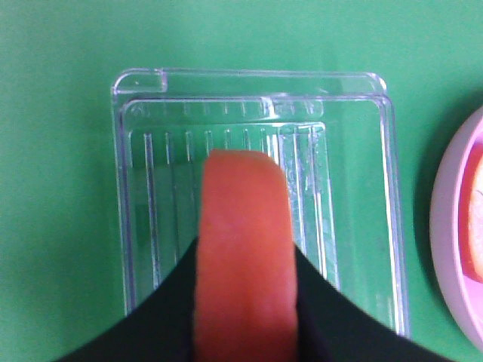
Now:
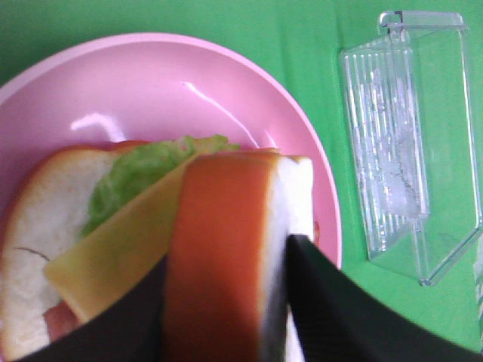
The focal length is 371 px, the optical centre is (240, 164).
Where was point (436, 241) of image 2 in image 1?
out of view
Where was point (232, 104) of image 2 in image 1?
out of view
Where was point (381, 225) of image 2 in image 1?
out of view
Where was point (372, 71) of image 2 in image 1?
out of view
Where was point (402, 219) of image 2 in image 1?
out of view
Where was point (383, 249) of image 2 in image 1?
out of view
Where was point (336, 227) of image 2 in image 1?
out of view
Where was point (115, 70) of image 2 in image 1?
out of view
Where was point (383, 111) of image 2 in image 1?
out of view
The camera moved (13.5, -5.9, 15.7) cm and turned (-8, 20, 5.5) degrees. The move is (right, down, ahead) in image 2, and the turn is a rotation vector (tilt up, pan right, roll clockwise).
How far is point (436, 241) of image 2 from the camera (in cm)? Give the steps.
Same point in image 1: out of view, so can't triangulate
Estimated depth ~ 33.6 cm
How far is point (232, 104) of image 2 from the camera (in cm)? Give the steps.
Same point in image 1: out of view, so can't triangulate
Estimated depth ~ 20.8 cm
